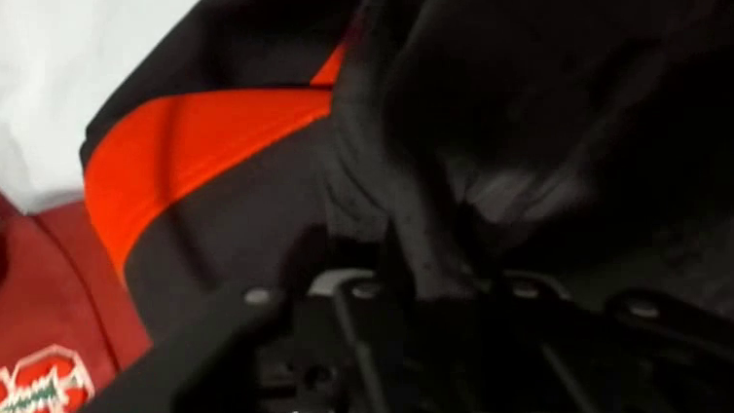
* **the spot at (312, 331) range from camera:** 12 cm
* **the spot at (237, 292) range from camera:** 13 cm
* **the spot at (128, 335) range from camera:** 33 cm
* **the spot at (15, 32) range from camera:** 34 cm
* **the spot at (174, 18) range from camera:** 33 cm
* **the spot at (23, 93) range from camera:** 35 cm
